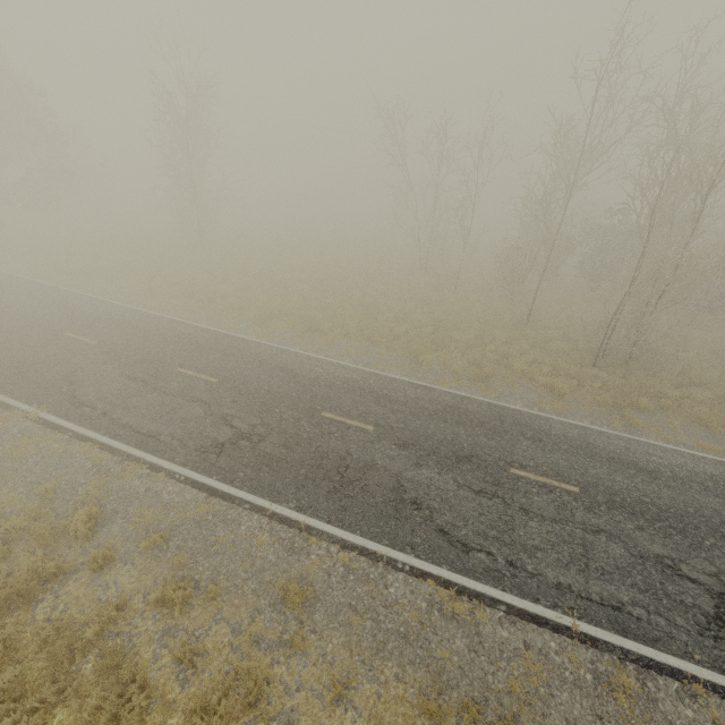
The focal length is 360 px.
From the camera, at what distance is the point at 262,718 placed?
17.9ft

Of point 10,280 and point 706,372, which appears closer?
point 706,372

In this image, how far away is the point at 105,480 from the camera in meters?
8.92

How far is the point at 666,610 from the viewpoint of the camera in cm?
725

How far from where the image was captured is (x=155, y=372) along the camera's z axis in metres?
13.0

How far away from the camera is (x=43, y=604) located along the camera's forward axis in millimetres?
6609

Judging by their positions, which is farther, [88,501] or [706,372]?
[706,372]

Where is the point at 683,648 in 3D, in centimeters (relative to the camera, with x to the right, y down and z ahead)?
(594, 529, 670)

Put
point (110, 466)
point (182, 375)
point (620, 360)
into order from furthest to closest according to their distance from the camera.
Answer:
1. point (620, 360)
2. point (182, 375)
3. point (110, 466)

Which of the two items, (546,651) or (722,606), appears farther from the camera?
(722,606)

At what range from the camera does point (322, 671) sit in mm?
6082

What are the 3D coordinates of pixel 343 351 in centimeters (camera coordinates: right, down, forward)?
(-83, -48, 1617)

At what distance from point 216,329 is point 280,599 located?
41.4ft

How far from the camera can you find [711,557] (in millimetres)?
8312

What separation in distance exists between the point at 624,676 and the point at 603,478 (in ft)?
16.7

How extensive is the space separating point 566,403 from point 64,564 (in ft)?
50.9

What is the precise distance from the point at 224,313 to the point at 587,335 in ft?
63.8

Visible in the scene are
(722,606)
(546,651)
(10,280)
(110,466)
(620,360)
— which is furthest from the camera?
(10,280)

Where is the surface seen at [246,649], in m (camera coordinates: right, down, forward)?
(-2.00, 4.95, 6.25)

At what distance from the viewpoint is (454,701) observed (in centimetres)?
542

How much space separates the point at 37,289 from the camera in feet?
61.9

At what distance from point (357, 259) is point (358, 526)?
25863mm
